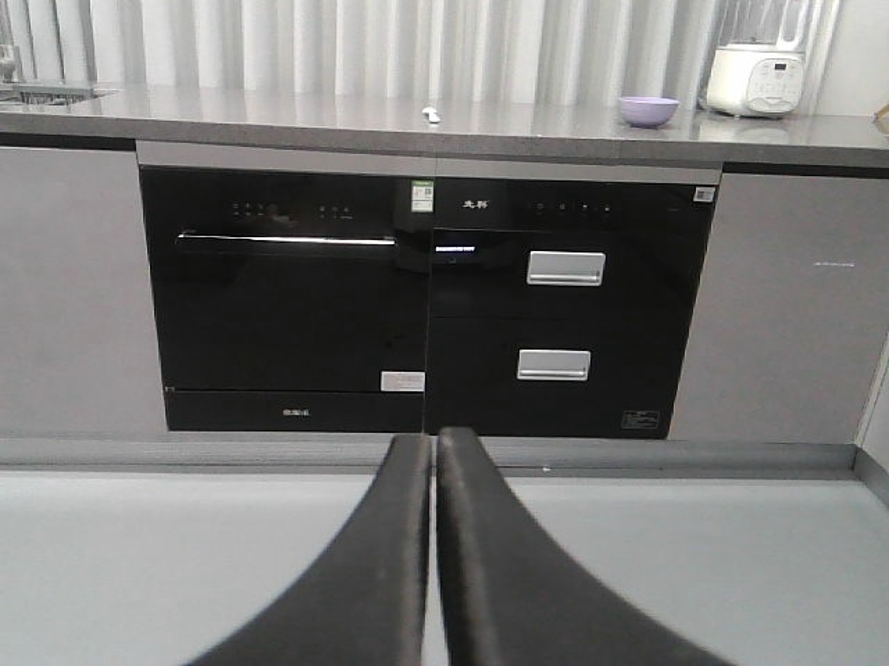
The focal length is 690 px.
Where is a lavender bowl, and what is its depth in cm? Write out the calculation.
Position in the image: (643, 111)
Edges: (621, 112), (674, 112)
Size in the image = 674 - 621 = 53 px
True size ≈ 10.8 cm
Depth = focal length * true size / size in the image = 690 * 10.8 / 53 = 140.6 cm
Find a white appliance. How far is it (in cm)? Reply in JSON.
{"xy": [757, 70], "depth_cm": 170.8}
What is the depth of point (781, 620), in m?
1.27
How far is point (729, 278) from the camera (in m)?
1.48
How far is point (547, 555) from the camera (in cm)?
8.2
